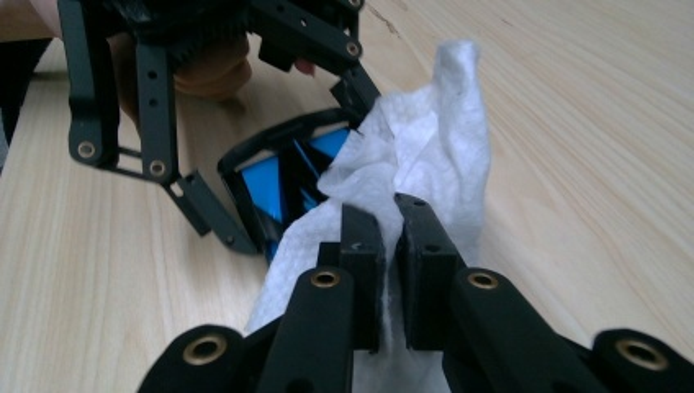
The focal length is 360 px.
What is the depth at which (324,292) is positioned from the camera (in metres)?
0.064

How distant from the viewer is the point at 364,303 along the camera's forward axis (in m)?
0.074

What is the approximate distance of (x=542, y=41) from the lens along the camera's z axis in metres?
0.248

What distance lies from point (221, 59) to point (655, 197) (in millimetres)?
213

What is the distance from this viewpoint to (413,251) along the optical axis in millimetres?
74

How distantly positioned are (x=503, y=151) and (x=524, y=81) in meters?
0.067

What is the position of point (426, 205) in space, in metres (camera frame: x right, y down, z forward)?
(0.021, 0.002, 0.092)

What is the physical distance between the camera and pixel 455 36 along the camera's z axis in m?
0.258

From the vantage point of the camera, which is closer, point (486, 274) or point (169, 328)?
point (486, 274)

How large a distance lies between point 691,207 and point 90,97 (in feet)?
0.807

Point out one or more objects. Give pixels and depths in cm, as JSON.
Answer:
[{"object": "crumpled white wipe", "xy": [434, 138], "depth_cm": 11.4}]

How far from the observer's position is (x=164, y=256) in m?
0.160

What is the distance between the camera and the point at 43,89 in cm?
25.0

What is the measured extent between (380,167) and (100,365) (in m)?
0.128

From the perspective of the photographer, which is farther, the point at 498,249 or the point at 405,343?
the point at 498,249

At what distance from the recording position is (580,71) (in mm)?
224

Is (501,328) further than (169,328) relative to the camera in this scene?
No

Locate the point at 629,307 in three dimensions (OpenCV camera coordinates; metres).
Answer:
(0.107, 0.042, 0.134)
